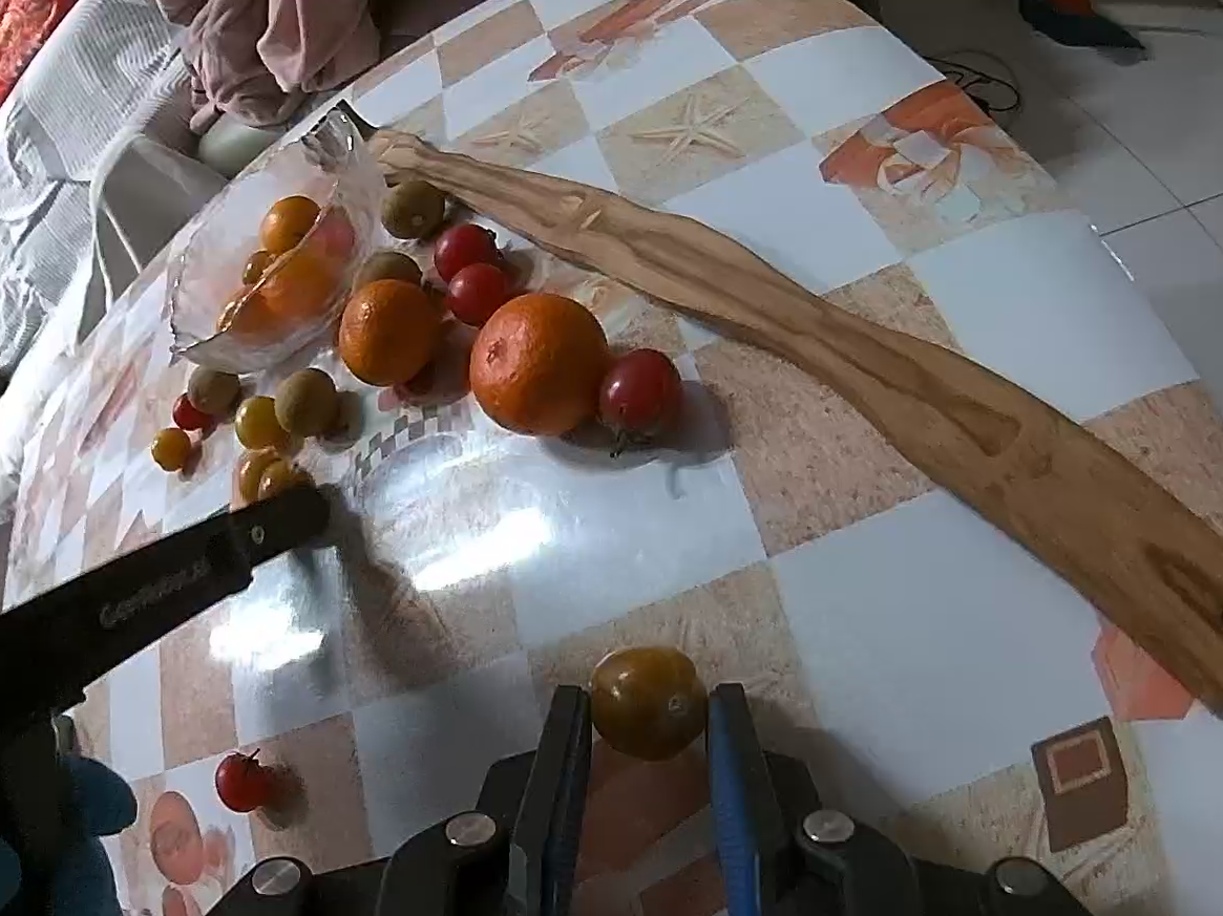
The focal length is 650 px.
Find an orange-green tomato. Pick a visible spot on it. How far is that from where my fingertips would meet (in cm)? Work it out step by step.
Where the fingertips would meet: pixel (649, 721), depth: about 12.9 cm
Orange-green tomato: pixel (646, 691), depth: about 11.5 cm
Forward = object depth - fingertip depth = 11.5 - 12.9 = -1.4 cm
Right of the fingertips: about -0.1 cm
Down from the fingertips: about -1.0 cm
Straight-line distance = sqrt(forward^2 + right^2 + down^2) = sqrt((-1.4)^2 + (-0.1)^2 + (-1.0)^2) = 1.7 cm
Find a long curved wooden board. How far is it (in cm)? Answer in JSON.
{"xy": [1171, 582], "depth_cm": 10.1}
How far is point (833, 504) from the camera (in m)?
0.146
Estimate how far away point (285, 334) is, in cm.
22.1
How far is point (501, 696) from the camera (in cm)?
16.3
